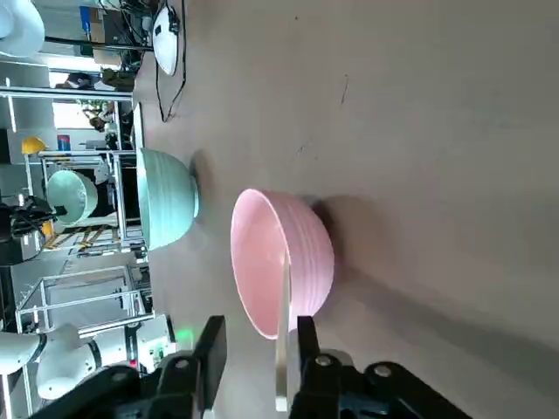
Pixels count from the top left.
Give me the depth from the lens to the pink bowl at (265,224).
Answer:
Depth: 31.7 cm.
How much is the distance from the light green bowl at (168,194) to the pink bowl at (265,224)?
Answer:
approx 32.9 cm
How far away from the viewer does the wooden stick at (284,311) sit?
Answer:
Depth: 16.0 cm.
